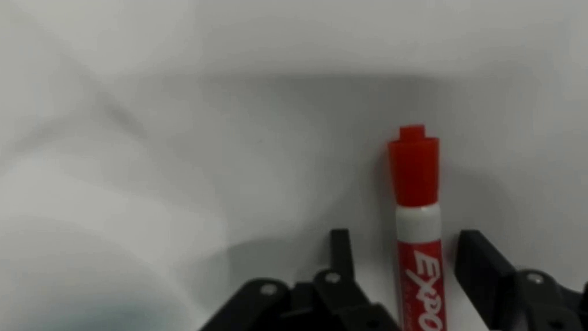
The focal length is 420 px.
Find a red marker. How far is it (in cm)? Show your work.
Location: (413, 149)
Opposite edges: (397, 238), (440, 236)
Apparent span = √((440 − 397)² + (238 − 236)²) = 43 px
Actual span ≈ 1.5 cm
Depth = focal length × actual span ÷ apparent span = 420 × 1.5 ÷ 43 = 14.7 cm
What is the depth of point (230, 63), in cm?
15.4
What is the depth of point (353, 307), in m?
0.104
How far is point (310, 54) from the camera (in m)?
0.153
